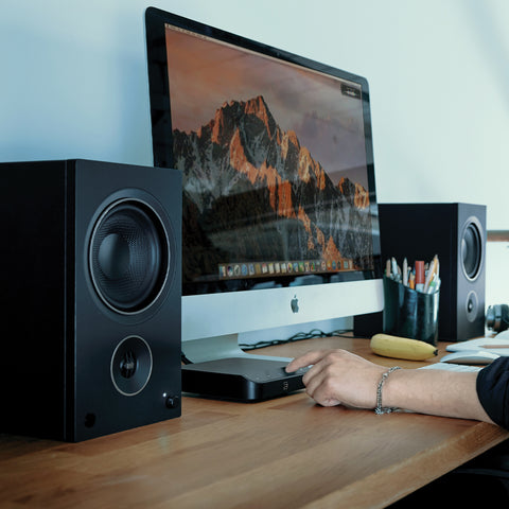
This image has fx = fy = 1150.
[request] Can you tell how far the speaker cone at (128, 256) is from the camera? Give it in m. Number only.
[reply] 1.41
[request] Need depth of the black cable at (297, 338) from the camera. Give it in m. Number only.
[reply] 2.19
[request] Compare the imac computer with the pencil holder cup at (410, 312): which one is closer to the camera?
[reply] imac computer
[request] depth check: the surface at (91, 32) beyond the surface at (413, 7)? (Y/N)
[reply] N
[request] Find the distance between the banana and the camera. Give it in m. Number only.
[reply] 1.90
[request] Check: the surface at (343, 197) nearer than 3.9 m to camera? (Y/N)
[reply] Y
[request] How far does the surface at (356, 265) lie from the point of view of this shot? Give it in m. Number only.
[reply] 1.99
